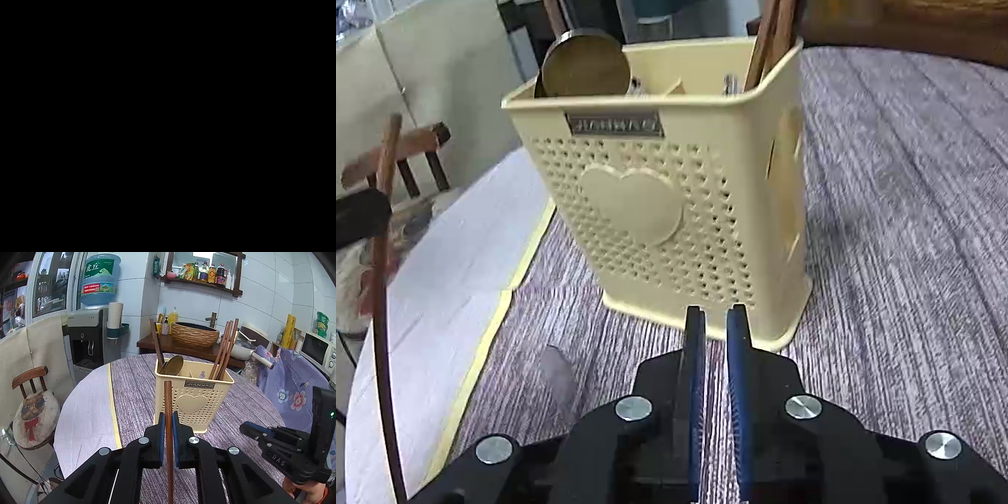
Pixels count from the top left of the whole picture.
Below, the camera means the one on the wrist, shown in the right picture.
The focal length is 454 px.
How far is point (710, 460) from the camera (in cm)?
19.7
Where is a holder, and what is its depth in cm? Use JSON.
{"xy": [667, 184], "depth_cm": 19.5}
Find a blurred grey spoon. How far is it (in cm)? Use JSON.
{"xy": [558, 376], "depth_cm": 25.5}
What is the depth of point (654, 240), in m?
0.227
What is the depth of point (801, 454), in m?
0.071
